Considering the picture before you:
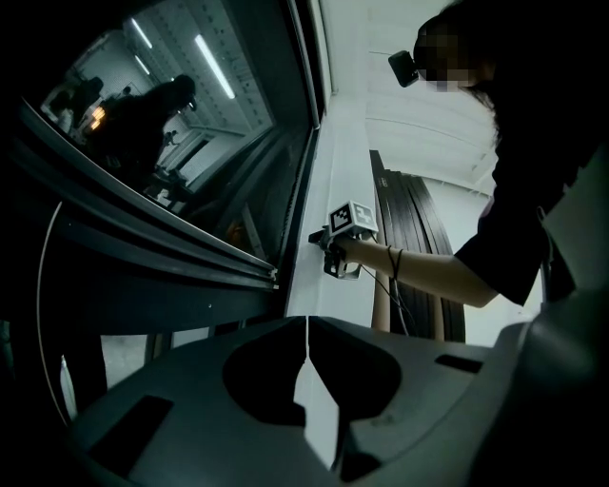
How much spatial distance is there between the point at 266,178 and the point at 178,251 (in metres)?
0.27

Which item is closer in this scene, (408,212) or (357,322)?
(357,322)

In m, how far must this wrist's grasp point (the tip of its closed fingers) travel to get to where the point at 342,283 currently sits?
0.32

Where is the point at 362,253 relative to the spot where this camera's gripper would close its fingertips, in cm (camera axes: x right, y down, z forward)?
(10.6, -3.4, 16.9)

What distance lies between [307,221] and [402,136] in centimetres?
191.0

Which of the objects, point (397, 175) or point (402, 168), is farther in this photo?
point (402, 168)

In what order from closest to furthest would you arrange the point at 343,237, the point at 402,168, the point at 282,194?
the point at 343,237 → the point at 282,194 → the point at 402,168

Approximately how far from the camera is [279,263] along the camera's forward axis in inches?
15.38

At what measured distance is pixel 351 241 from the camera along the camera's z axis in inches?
11.74

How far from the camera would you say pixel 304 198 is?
48.8 cm

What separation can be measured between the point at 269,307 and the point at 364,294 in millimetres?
275

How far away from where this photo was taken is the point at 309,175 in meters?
0.53

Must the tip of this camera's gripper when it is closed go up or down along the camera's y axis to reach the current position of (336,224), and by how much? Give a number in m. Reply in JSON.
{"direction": "up", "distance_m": 0.095}

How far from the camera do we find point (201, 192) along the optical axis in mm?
172

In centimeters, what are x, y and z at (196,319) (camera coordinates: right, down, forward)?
(-14.9, 10.3, 15.5)

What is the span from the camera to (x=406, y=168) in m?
1.72

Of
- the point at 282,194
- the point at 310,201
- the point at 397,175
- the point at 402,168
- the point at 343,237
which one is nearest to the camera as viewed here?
the point at 343,237

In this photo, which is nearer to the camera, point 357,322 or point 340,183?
point 357,322

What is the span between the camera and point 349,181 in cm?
52.3

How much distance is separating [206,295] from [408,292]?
65.5 centimetres

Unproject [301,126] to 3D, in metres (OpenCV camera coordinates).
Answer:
(-0.019, -0.498, 0.510)

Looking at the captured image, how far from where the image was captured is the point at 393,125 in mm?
1225

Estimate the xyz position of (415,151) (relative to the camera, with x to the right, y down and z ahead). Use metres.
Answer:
(1.463, -1.231, 1.436)

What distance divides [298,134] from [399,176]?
2.028 ft

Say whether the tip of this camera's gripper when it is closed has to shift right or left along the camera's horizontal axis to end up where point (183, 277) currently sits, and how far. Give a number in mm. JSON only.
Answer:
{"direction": "left", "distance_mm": 153}

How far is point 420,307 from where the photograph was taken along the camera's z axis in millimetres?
467

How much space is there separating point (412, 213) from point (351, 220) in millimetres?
575
